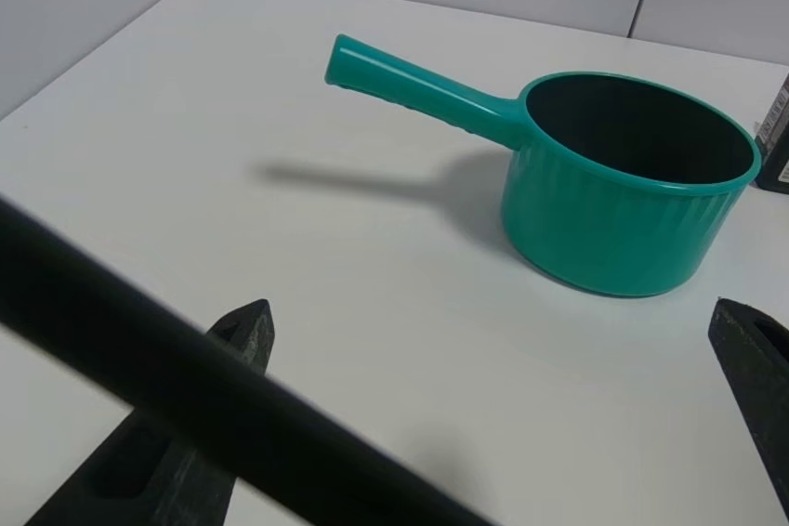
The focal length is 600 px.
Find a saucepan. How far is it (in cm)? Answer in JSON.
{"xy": [621, 221], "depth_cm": 24.8}
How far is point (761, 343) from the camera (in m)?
0.105
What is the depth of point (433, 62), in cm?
46.1
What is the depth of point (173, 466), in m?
0.076
